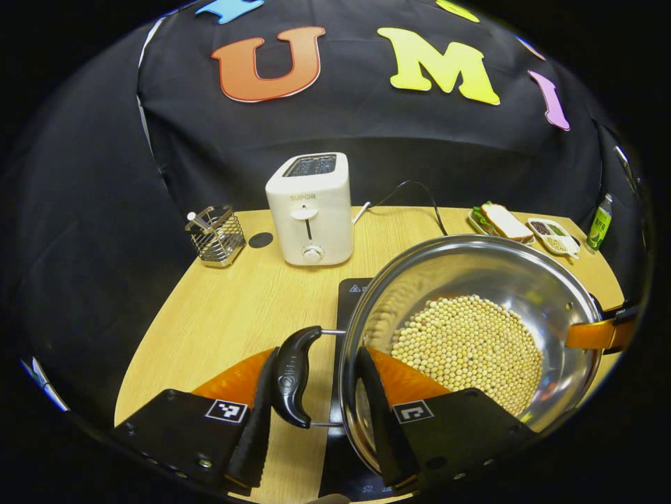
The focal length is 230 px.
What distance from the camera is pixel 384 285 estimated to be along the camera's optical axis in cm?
16.8

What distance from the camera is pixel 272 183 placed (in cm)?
29.9

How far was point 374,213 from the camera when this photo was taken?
542 mm

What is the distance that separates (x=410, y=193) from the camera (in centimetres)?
59.8

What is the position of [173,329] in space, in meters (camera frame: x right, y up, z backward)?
(-0.262, -0.142, -0.272)

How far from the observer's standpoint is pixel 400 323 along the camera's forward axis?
0.656ft

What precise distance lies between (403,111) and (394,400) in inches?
25.33

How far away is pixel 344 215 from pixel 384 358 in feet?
0.827

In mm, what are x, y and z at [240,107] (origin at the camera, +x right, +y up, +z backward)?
(-243, 434, -430)

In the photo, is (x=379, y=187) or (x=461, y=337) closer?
(x=461, y=337)

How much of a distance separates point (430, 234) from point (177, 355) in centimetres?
53.7

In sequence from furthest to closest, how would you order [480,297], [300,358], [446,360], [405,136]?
[405,136] > [480,297] > [446,360] > [300,358]

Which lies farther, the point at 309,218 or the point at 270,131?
the point at 270,131

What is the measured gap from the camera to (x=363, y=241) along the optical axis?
447 mm

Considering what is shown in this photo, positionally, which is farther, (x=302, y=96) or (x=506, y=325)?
(x=302, y=96)

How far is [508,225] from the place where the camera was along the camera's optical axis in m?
0.399

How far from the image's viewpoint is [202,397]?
6.0 centimetres

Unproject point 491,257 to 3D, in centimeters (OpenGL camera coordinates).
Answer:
(17.2, -0.7, -20.3)

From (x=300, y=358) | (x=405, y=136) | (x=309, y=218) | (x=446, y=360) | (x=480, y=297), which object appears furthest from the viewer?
(x=405, y=136)

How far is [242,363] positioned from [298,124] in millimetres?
584

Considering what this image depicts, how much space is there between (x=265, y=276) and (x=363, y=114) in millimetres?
500

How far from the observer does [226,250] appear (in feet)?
1.261

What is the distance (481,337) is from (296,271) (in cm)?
30.3
